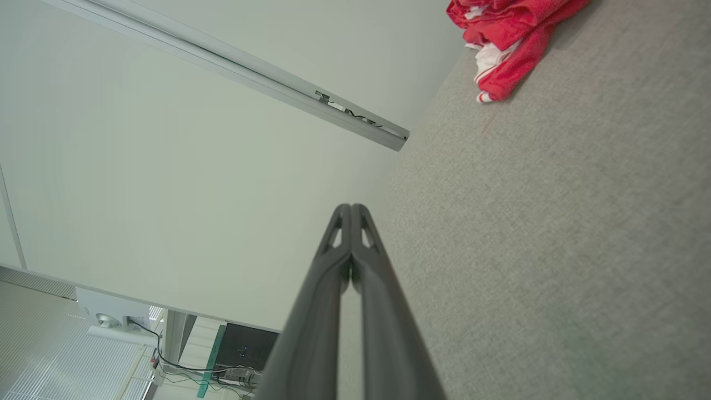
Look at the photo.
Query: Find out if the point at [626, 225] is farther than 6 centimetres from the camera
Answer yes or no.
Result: Yes
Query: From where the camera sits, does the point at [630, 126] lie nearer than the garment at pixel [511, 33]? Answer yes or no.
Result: Yes
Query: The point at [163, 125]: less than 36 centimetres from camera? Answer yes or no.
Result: No
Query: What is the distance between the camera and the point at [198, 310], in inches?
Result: It's 43 inches away.
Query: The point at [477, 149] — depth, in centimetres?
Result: Approximately 24 centimetres.
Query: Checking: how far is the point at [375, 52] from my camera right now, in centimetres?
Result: 60 centimetres from the camera.
